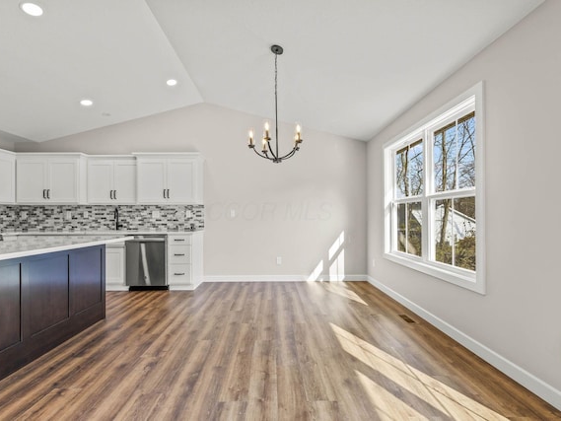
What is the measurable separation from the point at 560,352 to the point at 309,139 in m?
4.35

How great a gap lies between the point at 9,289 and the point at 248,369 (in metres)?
1.82

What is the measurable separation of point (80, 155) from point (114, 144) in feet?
2.03

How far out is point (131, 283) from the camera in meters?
4.87

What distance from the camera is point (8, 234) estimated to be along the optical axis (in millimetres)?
4803

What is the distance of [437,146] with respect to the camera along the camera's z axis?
11.4 feet

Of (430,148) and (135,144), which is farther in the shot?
(135,144)

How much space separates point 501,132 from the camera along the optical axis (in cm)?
239

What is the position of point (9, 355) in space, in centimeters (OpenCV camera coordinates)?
(-194, 103, 220)

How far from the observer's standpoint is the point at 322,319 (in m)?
3.51

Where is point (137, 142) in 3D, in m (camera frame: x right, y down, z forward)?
(-2.53, -1.20, 5.53)

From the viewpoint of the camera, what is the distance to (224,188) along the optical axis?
18.1 ft

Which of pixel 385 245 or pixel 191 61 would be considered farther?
pixel 385 245

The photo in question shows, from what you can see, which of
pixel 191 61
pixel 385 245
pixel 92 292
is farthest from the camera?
pixel 385 245

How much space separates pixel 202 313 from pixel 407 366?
7.52 feet

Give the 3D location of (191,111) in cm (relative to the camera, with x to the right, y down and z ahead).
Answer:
(-157, -174, 556)

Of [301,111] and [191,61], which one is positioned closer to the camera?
[191,61]

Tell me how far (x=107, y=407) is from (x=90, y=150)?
4.87 meters

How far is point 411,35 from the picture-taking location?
2611 millimetres

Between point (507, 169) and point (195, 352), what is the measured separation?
2.78 metres

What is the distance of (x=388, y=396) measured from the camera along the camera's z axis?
2016mm

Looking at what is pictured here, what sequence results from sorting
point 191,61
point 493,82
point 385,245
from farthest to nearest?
1. point 385,245
2. point 191,61
3. point 493,82

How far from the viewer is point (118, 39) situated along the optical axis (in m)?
3.29
